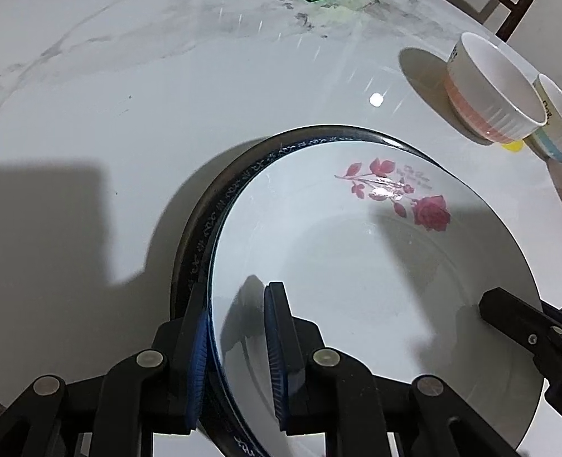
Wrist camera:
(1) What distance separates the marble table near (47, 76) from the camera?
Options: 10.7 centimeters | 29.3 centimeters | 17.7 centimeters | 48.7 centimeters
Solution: 17.7 centimeters
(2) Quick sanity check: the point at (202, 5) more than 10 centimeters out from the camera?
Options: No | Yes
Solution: Yes
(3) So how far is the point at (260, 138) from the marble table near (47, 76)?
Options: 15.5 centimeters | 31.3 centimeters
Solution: 15.5 centimeters
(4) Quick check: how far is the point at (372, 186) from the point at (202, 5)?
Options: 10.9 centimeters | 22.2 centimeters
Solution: 22.2 centimeters
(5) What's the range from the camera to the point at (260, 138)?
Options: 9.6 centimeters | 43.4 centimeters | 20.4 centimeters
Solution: 20.4 centimeters
